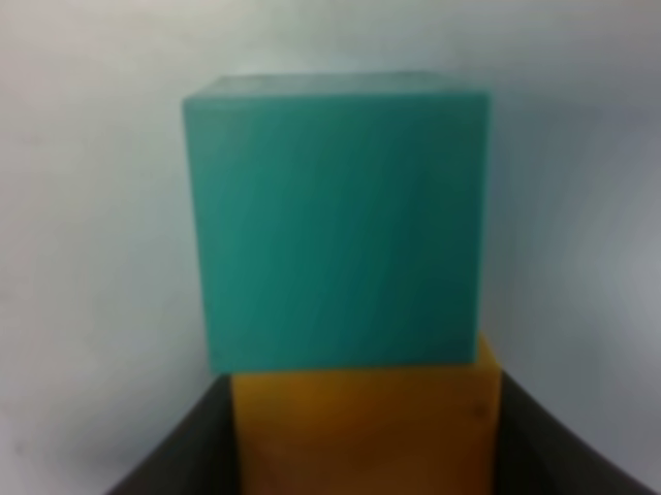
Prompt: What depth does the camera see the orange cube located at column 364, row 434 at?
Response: 10.1 cm

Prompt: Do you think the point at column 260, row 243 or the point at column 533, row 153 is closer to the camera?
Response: The point at column 260, row 243

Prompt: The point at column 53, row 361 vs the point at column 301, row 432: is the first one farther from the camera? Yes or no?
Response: Yes

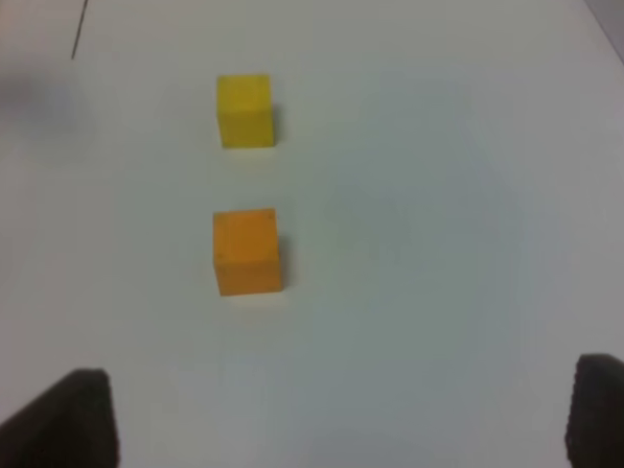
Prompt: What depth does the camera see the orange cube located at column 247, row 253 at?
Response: 38.4 cm

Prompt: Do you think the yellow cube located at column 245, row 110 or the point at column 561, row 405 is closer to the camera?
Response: The point at column 561, row 405

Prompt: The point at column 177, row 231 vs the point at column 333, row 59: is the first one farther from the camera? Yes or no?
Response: No

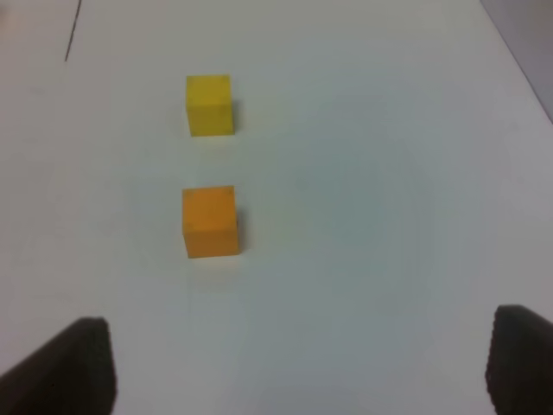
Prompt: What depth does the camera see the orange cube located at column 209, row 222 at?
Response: 38.3 cm

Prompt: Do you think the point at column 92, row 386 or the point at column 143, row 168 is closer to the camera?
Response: The point at column 92, row 386

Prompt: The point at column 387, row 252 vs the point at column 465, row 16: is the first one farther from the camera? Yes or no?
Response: No

